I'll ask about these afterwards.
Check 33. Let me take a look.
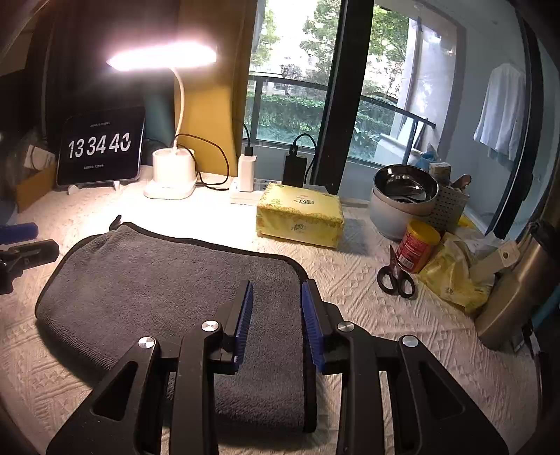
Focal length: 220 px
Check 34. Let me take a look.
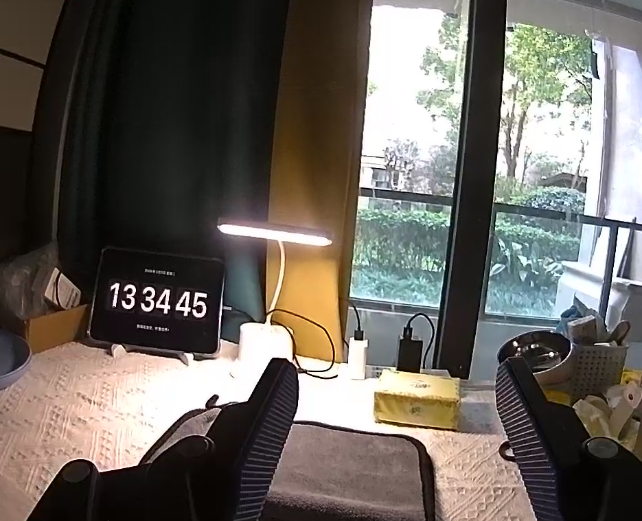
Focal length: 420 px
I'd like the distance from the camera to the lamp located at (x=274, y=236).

Looking through the camera, the lamp located at (x=274, y=236) is about 22.9 inches away.

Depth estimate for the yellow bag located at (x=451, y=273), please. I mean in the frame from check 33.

The distance between the camera and the yellow bag located at (x=451, y=273) comes out to 8.6 inches.

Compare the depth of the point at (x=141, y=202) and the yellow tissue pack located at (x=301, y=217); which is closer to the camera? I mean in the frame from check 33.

Comparing the point at (x=141, y=202) and the yellow tissue pack located at (x=301, y=217), the smaller distance from the camera belongs to the yellow tissue pack located at (x=301, y=217).

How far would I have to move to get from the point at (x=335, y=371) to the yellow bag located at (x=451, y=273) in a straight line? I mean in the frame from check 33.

The distance separating the point at (x=335, y=371) and the yellow bag located at (x=451, y=273) is roughly 10.4 inches.

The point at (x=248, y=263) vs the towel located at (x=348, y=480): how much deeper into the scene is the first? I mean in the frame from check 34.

Taking the towel located at (x=348, y=480) as the reference, the point at (x=248, y=263) is farther away by 13.8 inches.

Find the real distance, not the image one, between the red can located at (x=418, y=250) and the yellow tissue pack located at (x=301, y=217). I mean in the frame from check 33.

The straight-line distance between the red can located at (x=418, y=250) and the yellow tissue pack located at (x=301, y=217) is 6.9 inches.

